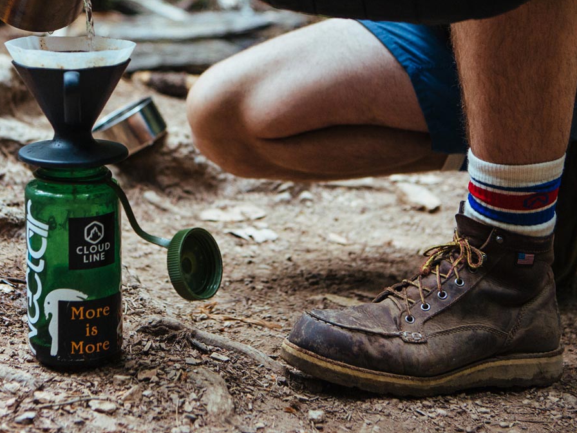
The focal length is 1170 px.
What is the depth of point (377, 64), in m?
1.37
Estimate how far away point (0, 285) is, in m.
1.23
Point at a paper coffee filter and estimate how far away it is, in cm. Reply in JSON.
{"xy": [67, 51], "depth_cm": 109.7}
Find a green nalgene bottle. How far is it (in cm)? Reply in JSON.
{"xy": [73, 267], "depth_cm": 106.4}
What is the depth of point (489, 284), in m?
1.16
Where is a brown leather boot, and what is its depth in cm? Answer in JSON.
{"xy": [446, 323], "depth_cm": 114.6}
